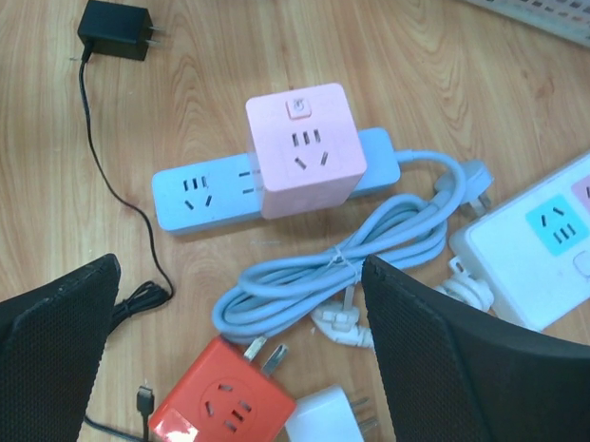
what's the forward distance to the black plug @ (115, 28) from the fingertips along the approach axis 23.3 cm
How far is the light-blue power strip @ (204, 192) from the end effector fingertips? 14.1 cm
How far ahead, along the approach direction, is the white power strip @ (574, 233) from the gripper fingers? 8.7 cm
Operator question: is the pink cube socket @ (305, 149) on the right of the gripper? yep
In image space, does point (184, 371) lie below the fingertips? yep
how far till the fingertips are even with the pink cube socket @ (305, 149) 9.4 cm
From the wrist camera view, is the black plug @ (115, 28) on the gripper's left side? yep
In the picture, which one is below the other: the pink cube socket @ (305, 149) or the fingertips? the fingertips
